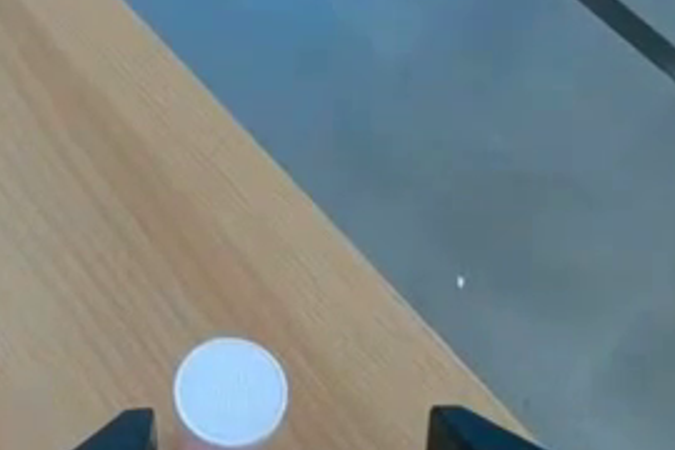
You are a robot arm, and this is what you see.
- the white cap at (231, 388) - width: 0.025 m
